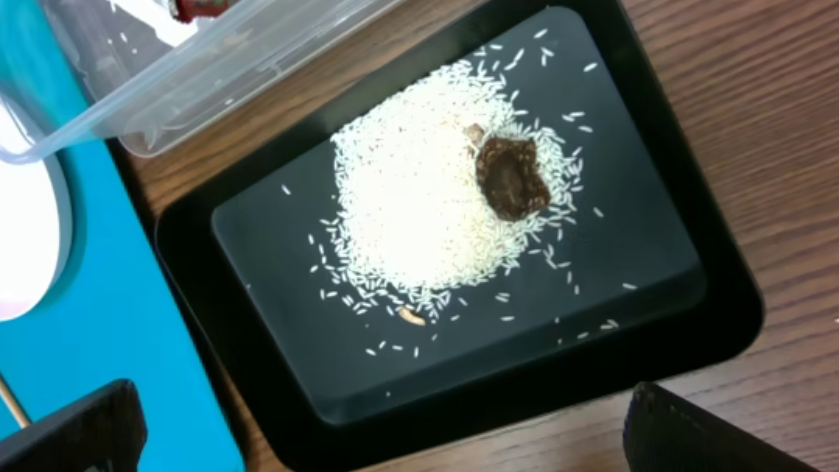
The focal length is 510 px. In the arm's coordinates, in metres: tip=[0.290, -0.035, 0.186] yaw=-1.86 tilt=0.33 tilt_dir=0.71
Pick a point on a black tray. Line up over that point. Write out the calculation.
Black tray: pixel (352, 410)
Where the gripper would land: (481, 205)
Gap right in the image ≈ -0.076 m
Gap up in the image ≈ -0.144 m
Image right, in the arm's axes = (cos(yaw), sin(yaw)) = (cos(-1.86), sin(-1.86)) = (-0.285, -0.958)
Image up, in the arm's axes = (-sin(yaw), cos(yaw)) = (0.958, -0.285)
Move = gap right × image right + gap up × image up = -0.076 × (-0.285, -0.958) + (-0.144) × (0.958, -0.285) = (-0.116, 0.114) m
Goal = tip + move = (0.290, -0.035) + (-0.116, 0.114) = (0.174, 0.079) m
Length of the move = √((-0.116)² + 0.114²) = 0.163 m
Lined up before the move (within 0.02 m)? 0.163 ≥ 0.02, so no
